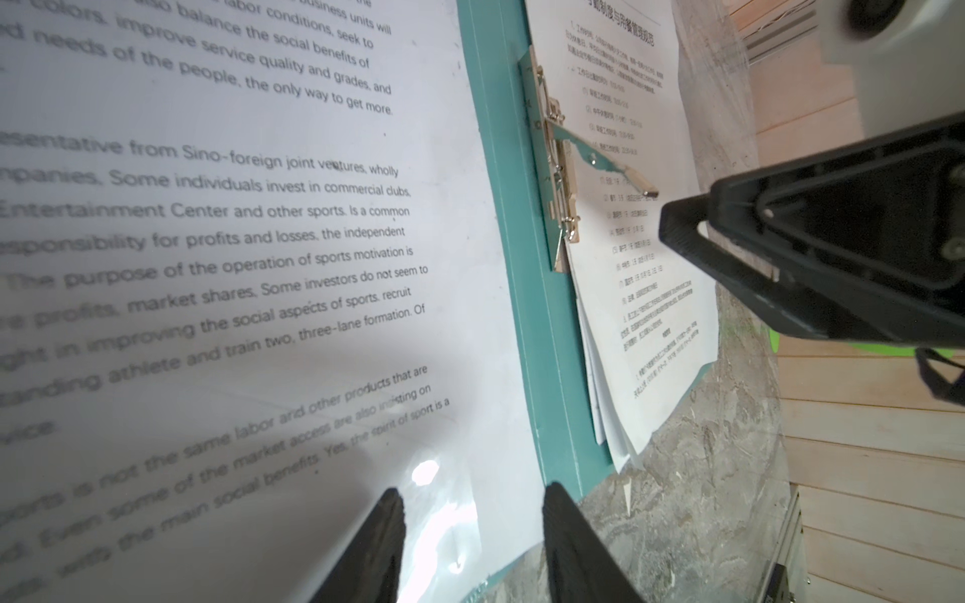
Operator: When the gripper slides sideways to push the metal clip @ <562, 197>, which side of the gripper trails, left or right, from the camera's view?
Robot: left
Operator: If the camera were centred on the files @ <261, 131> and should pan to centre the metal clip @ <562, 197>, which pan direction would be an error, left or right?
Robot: left
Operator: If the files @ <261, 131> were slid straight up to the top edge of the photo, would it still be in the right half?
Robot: no
